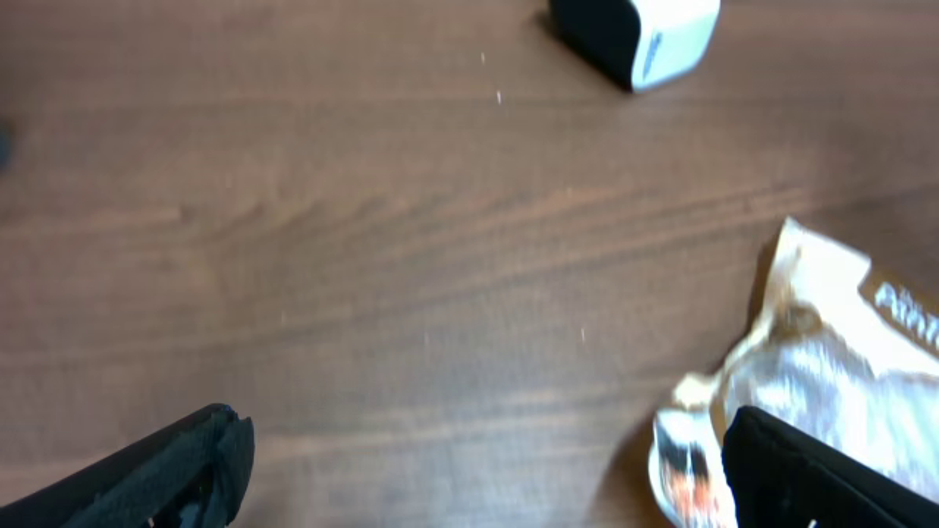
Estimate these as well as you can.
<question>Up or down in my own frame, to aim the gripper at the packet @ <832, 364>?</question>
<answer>Down.</answer>
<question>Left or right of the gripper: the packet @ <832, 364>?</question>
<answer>Right.</answer>
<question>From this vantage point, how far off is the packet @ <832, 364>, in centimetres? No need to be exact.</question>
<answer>About 19cm.</answer>
